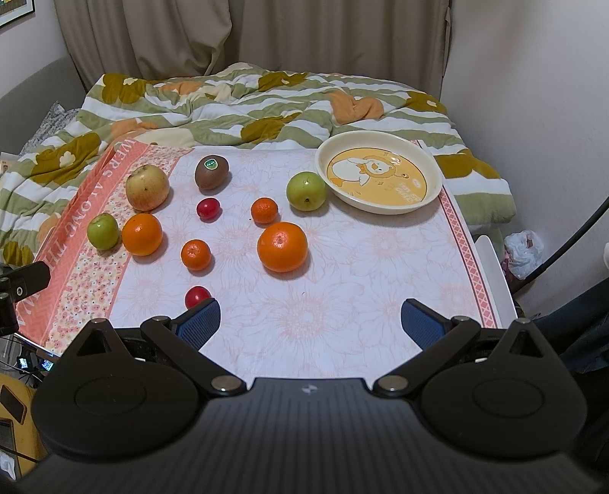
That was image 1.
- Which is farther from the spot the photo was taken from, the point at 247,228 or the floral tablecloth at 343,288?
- the point at 247,228
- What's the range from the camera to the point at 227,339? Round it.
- 28cm
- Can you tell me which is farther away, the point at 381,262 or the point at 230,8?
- the point at 230,8
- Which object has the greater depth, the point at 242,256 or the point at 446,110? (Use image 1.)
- the point at 446,110
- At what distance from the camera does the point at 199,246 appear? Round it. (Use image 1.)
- 32cm
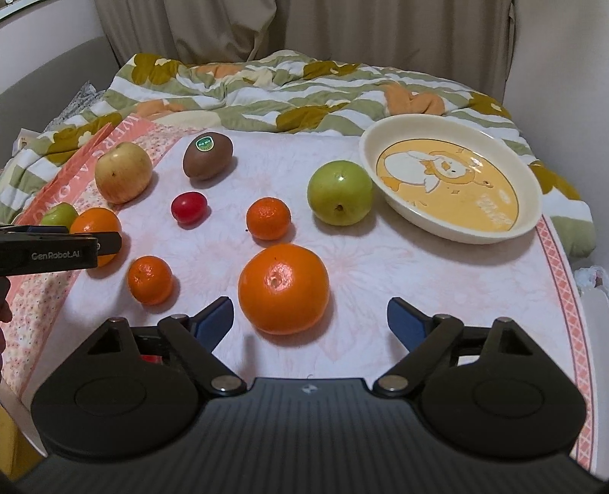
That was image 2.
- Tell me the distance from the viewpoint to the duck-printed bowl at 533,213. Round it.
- 20cm
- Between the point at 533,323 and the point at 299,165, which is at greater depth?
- the point at 299,165
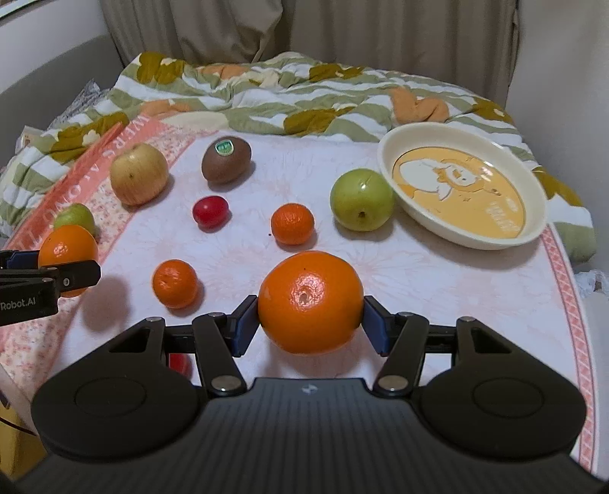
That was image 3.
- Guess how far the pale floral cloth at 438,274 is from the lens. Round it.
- 22cm
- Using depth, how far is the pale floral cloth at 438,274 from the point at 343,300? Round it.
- 13cm
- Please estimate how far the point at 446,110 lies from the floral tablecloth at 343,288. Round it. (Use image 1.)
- 116cm
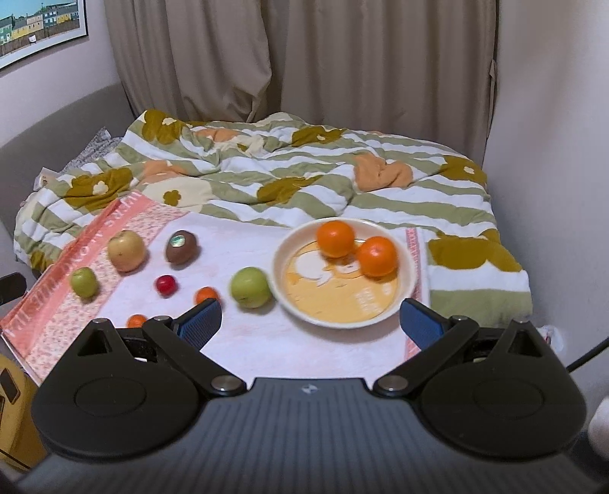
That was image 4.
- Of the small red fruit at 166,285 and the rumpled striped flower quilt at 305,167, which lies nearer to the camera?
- the small red fruit
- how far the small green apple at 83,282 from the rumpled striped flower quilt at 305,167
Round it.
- 81cm
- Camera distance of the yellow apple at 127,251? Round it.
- 40cm
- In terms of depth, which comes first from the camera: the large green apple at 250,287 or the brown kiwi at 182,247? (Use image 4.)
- the large green apple
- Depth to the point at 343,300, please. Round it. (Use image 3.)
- 12cm
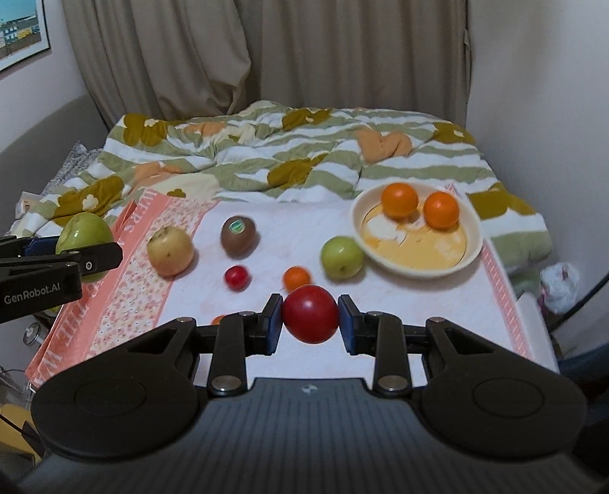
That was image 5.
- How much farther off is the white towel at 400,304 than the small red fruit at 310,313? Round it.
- 20cm
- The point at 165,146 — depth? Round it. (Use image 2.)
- 35cm
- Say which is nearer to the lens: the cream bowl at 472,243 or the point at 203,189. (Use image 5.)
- the cream bowl at 472,243
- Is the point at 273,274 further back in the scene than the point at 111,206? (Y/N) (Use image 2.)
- N
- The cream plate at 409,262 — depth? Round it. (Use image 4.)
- 38cm
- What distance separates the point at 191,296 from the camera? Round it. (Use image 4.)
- 38cm
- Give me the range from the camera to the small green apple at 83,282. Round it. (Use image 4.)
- 35cm
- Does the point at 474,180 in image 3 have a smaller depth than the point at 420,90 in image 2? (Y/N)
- Y
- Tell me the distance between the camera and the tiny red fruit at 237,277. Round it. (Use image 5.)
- 36cm
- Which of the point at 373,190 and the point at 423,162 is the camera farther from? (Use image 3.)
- the point at 423,162
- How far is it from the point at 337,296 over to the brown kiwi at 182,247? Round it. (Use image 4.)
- 25cm
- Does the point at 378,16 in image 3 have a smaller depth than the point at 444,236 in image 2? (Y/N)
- N
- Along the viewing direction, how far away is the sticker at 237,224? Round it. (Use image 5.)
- 40cm
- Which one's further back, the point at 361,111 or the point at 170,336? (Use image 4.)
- the point at 361,111
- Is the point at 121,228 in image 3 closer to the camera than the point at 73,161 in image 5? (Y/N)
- Y
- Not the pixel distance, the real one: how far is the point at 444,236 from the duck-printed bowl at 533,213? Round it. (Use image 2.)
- 11cm
